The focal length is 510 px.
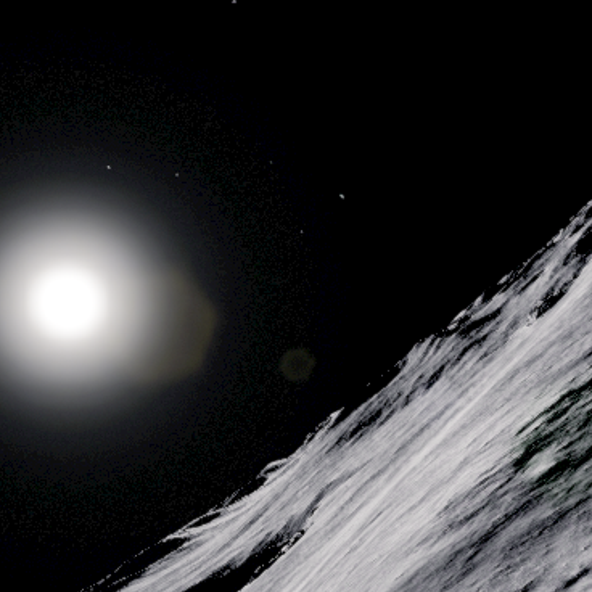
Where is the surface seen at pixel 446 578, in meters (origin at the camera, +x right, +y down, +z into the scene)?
(4.04, 7.62, 12.44)

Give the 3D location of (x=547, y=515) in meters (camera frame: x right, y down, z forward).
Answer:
(6.64, 5.79, 12.13)

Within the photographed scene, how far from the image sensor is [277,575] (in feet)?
204

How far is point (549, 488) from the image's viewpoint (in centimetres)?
1393

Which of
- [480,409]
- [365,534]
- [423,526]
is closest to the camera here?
[423,526]

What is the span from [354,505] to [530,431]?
51644 mm

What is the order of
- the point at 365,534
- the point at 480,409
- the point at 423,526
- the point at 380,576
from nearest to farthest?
the point at 380,576
the point at 423,526
the point at 365,534
the point at 480,409

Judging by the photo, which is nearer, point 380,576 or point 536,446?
point 380,576

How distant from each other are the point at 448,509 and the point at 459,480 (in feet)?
11.8

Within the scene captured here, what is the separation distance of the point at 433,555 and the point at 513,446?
8324 mm

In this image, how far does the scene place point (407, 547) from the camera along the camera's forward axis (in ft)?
57.6

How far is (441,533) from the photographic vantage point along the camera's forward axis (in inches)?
640

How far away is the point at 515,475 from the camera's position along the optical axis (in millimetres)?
16974

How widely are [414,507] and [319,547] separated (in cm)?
3974

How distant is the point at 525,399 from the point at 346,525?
34.5 meters

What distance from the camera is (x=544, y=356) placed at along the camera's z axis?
43.3 meters

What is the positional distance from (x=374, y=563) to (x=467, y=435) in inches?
621

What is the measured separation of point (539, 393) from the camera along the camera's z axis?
2894 centimetres

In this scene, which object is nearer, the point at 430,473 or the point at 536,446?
the point at 536,446

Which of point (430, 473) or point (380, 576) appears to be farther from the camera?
point (430, 473)

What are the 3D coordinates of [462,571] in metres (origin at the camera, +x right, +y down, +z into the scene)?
(4.38, 7.28, 12.14)

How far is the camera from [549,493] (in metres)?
13.6

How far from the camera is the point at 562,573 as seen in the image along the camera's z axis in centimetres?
892
